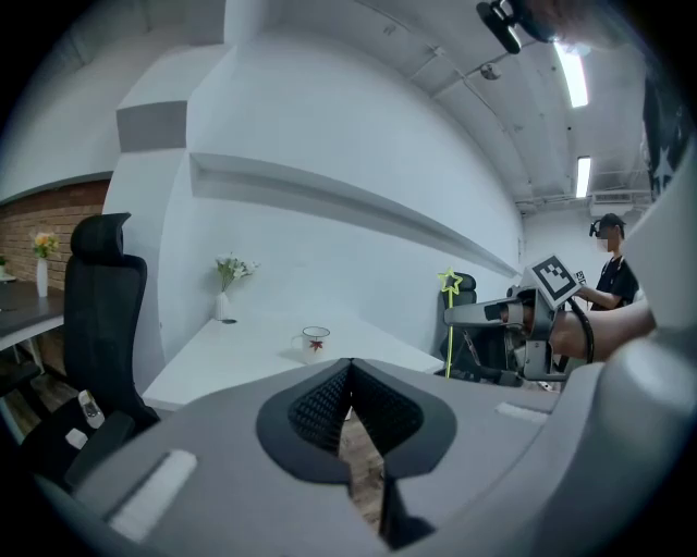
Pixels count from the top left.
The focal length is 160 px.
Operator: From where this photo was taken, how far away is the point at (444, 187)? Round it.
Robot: Somewhere near 116 cm.
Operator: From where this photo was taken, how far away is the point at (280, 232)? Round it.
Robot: Somewhere near 79 cm.
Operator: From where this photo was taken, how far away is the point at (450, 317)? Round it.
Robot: Somewhere near 20 cm.
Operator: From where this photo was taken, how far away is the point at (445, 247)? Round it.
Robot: Somewhere near 141 cm.
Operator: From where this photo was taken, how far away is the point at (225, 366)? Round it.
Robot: Somewhere near 34 cm.
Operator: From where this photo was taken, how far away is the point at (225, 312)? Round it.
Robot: Somewhere near 64 cm.
